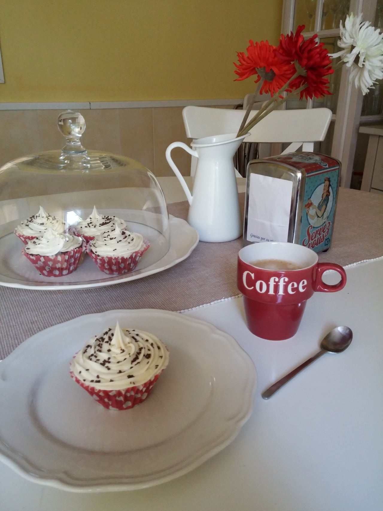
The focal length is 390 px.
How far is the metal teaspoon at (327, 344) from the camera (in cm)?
47.4
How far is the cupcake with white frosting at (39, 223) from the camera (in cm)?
75.1
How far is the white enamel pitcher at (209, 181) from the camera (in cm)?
77.3
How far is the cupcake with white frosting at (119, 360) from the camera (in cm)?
38.9
